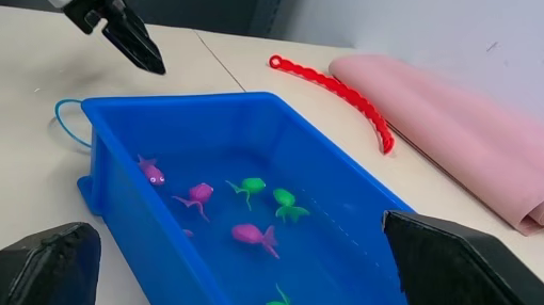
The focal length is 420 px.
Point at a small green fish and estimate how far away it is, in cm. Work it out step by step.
Location: (285, 198)
Opposite edges: (273, 192), (297, 220)
Apparent span = √((297 - 273)² + (220 - 192)²) = 37 px
Physical span ≈ 3.2 cm
Distance from the camera = focal length · physical span / apparent span = 420 · 3.2 / 37 = 36.3 cm
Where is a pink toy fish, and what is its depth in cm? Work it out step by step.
Location: (248, 233)
Opposite edges: (237, 225), (276, 242)
Apparent span = √((276 - 237)² + (242 - 225)²) = 43 px
Physical span ≈ 3.4 cm
Distance from the camera = focal length · physical span / apparent span = 420 · 3.4 / 43 = 33.2 cm
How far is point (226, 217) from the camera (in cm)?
34.0
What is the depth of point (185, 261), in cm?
20.4
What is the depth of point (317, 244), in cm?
33.0
